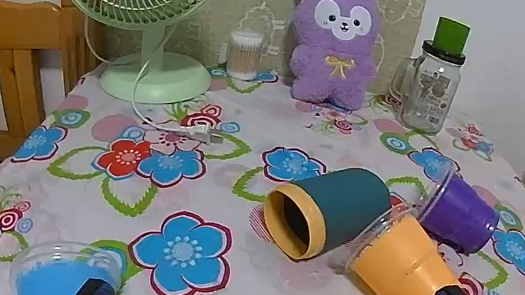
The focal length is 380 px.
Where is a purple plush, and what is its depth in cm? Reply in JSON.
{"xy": [336, 21], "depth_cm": 54.2}
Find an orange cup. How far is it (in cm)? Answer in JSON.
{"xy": [394, 254], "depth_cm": 26.5}
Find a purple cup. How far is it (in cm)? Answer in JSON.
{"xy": [452, 215], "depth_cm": 33.9}
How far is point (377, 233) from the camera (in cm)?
27.1
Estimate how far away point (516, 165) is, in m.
0.815
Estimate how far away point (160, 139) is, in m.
0.439
